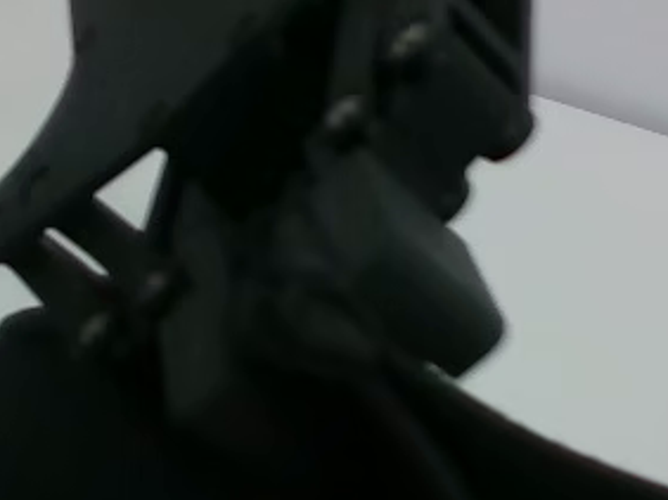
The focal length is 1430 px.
Question: What is the depth value of the spot at pixel (657, 110)?
A) 17 cm
B) 8 cm
C) 37 cm
D) 80 cm
Answer: D

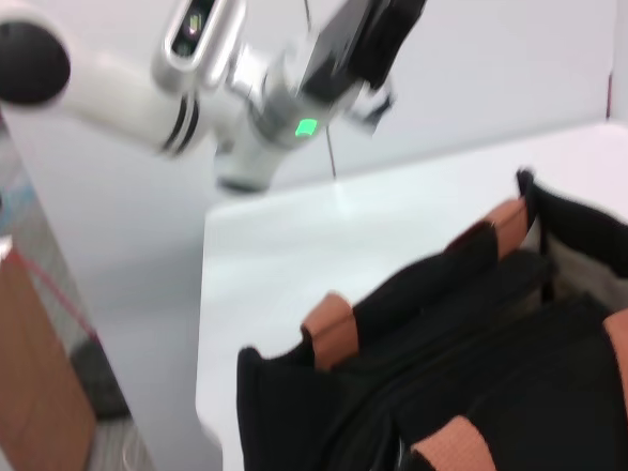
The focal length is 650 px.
Question: What is the depth value of the spot at pixel (41, 320)?
A) 67 cm
B) 32 cm
C) 142 cm
Answer: C

